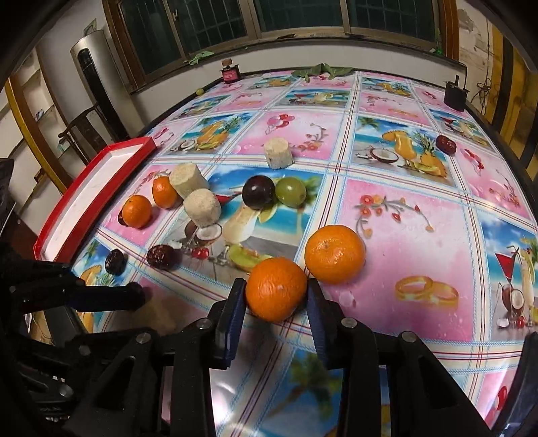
Q: Would the green fruit at pixel column 290, row 190 go between two walls 0.5 inches apart?
A: No
